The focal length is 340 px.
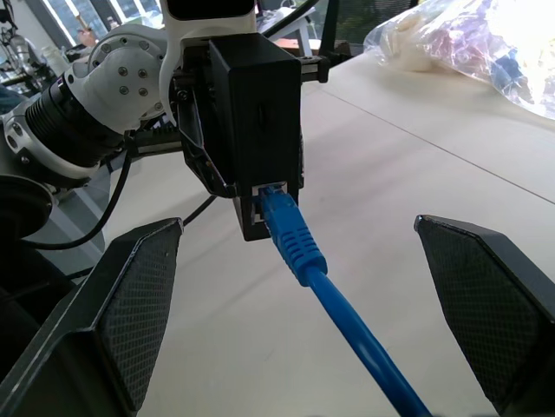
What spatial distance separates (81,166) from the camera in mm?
231

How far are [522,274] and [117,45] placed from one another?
21.5 centimetres

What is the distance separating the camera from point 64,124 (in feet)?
0.702

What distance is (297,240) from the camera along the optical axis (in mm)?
95

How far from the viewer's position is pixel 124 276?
0.065m

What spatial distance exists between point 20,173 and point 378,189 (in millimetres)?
289

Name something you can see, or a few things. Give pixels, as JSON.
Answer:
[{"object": "blue Ethernet cable", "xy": [299, 248]}]

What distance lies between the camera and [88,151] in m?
0.225

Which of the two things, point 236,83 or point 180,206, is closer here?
point 236,83

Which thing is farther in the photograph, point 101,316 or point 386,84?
point 386,84

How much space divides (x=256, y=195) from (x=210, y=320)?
182 millimetres

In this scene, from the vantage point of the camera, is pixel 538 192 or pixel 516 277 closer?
pixel 516 277

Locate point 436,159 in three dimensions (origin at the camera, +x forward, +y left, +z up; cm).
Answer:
(34.1, -16.3, 5.0)

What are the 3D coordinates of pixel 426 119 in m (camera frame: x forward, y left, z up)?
(0.399, -0.179, 0.105)

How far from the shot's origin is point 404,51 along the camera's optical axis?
0.506 metres

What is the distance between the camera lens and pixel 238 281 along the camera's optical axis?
0.288m

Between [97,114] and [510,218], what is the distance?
0.983 feet

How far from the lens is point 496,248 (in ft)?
0.232
